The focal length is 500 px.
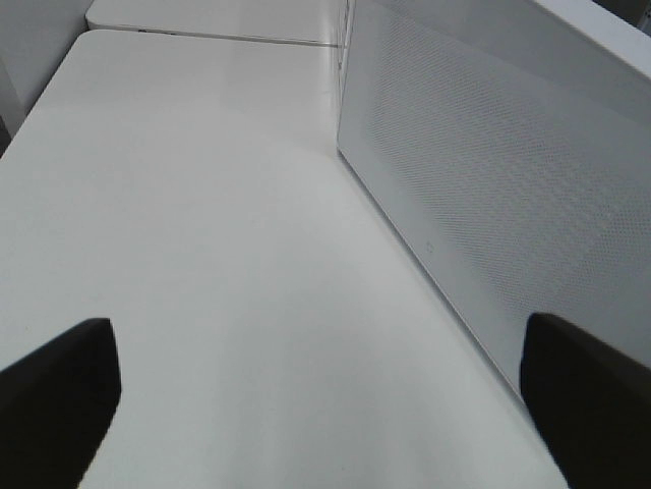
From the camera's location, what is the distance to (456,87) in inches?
13.28

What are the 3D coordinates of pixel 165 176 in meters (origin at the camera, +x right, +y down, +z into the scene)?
(-0.156, -0.045, 0.495)

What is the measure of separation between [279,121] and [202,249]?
0.631 ft

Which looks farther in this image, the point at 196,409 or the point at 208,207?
the point at 208,207

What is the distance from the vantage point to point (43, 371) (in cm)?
9.1

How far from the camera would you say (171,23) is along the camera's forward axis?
0.69 metres

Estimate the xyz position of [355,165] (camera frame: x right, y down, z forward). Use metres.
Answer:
(0.032, -0.058, 0.509)

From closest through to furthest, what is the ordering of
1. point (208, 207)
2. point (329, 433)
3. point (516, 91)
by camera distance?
1. point (516, 91)
2. point (329, 433)
3. point (208, 207)

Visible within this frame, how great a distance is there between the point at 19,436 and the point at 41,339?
32.9 cm

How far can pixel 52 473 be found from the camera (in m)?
0.09

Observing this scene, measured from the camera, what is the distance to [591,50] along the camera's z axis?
240mm

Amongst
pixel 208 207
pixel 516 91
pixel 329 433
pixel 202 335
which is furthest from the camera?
pixel 208 207

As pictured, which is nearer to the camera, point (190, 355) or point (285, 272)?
point (190, 355)

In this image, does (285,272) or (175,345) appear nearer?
(175,345)

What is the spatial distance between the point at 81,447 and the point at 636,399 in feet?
0.34

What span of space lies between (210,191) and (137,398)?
206mm

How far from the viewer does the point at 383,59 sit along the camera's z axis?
41.5 cm

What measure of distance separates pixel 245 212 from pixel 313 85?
0.728 ft

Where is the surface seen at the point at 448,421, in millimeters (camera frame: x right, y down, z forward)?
(86, 137, 348)

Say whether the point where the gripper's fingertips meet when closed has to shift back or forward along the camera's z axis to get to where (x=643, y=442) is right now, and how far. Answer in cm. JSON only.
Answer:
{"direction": "back", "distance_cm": 3.9}

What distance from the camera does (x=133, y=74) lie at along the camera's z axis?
1.992ft

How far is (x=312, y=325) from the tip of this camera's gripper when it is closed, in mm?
276

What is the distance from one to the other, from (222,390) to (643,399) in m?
0.31

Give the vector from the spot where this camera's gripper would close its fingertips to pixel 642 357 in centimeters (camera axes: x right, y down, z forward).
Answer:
(16.0, 3.6, 13.4)

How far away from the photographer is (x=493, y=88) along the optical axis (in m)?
0.31

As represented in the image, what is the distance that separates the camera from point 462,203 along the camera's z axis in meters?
0.36

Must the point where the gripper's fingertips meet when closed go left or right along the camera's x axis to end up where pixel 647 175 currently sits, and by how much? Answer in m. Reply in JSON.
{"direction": "right", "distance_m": 0.147}
